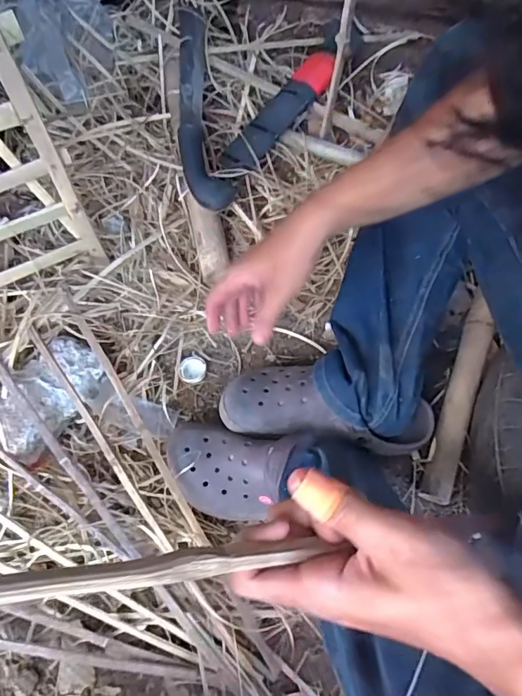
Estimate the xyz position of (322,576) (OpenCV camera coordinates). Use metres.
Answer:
(0.028, 0.107, 0.230)

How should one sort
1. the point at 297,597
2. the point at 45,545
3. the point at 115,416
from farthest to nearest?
the point at 115,416 → the point at 45,545 → the point at 297,597

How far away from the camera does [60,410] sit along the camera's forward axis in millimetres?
613

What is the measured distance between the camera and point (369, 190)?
425 mm

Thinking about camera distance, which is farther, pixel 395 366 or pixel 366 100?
pixel 366 100

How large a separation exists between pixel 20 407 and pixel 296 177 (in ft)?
1.86

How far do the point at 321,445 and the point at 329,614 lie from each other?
1.308 ft

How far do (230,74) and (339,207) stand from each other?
57.1 cm

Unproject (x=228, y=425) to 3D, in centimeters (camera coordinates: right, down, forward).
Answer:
(-4.2, 9.9, 62.1)

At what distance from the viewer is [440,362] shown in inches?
29.47

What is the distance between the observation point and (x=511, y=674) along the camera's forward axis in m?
0.23

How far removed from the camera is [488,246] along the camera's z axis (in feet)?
1.74

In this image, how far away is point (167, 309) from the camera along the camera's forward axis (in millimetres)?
713

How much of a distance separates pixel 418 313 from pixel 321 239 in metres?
0.20

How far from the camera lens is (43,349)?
594 mm

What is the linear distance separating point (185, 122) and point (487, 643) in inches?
29.32

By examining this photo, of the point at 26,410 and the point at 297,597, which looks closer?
the point at 297,597

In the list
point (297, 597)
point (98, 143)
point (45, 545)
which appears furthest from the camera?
point (98, 143)

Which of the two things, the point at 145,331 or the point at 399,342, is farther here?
the point at 145,331

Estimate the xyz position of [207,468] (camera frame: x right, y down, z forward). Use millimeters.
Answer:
(-66, 149, 599)

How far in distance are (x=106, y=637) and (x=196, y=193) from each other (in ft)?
1.95

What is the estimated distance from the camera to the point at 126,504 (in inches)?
24.36

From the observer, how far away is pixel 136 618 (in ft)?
1.85
